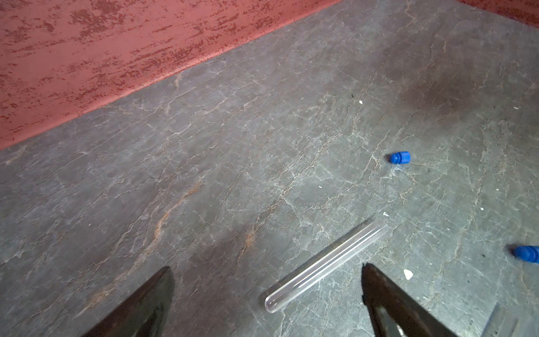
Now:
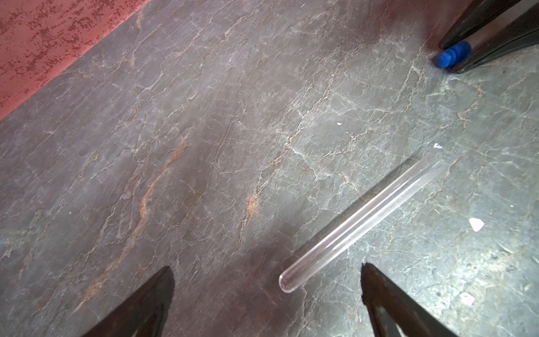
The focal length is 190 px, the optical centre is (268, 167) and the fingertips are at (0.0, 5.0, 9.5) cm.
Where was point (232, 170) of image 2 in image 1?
[237, 209]
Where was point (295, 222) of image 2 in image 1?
[282, 257]
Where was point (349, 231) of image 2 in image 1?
[321, 268]
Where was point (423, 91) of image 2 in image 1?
[378, 174]
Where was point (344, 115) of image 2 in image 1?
[324, 181]
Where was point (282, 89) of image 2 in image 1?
[282, 154]
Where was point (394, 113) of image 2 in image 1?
[358, 186]
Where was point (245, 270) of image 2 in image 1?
[238, 292]
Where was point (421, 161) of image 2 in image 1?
[374, 223]
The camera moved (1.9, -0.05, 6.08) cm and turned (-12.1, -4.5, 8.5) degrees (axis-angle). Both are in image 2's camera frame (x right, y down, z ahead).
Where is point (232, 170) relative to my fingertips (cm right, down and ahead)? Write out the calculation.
Match in image 1: (237, 209)
Lens distortion: small
With the camera's turn undone = (237, 209) rotated by (12.1, 4.5, -8.5) degrees = (256, 171)
Disparity in x = 256 - 232 = 24 px
Pixels from centre = 256 - 268 = -12 px
Depth = (focal length * move right - pixels from centre * move ahead) / disparity = (190 * 1.9 - (-12) * 6.08) / 24 = (361 - (-72.96)) / 24 = 433.96 / 24 = 18.1 cm
Right of the camera = (x - centre x) * depth / focal length = (232 - 268) * 18.1 / 190 = -3.4 cm
Down from the camera = (y - centre y) * depth / focal length = (170 - 167) * 18.1 / 190 = 0.3 cm
From the fingertips = (right, down, depth) - fingertips = (-3.4, 0.3, 18.1) - (0.0, 5.0, 9.5) = (-3.4, -4.7, 8.6) cm
If I closed now, would that point be between the fingertips? no
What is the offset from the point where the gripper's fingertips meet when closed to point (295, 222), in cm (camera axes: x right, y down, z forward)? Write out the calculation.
Match in image 1: (282, 257)
Lens distortion: small, but non-square pixels can throw off triangulation
Estimated depth ~ 16.1 cm
Right of the camera ~ 2.3 cm
Down from the camera ~ 4.4 cm
From the fingertips = (right, down, depth) - fingertips = (2.3, 4.4, 16.1) - (0.0, 5.0, 9.5) = (2.3, -0.6, 6.6) cm
If I closed now, would that point be between the fingertips? no
